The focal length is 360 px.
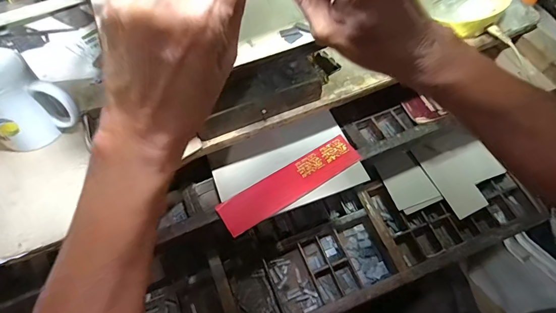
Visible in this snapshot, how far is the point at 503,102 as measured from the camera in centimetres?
27.3

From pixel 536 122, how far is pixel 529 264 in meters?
0.724

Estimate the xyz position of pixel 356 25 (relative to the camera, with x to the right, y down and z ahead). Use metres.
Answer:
(0.054, -0.090, 0.247)

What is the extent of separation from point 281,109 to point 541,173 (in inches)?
11.15

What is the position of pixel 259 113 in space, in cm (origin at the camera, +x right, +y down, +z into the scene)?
(-2.4, -5.5, 45.9)

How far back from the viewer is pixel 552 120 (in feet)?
0.884

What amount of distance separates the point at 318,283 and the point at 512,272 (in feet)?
2.029

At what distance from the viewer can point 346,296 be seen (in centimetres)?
53.6

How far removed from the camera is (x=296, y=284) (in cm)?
56.4

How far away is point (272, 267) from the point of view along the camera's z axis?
573 millimetres

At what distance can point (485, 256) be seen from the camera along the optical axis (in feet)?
3.078

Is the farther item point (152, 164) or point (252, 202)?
point (252, 202)

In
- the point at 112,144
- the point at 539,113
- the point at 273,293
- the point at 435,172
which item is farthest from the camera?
the point at 435,172

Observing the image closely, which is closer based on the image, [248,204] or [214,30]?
[214,30]

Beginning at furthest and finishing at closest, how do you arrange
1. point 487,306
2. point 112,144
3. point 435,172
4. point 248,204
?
point 487,306, point 435,172, point 248,204, point 112,144

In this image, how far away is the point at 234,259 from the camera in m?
0.559

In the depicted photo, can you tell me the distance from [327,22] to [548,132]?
0.188m

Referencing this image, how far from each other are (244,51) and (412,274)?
408 mm

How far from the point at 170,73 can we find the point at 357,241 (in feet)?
1.539

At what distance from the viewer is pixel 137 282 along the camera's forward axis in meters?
0.246

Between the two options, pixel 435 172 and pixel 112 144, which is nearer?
pixel 112 144

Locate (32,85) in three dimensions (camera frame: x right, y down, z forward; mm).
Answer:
(-276, -79, 402)

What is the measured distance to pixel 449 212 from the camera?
1.939 feet
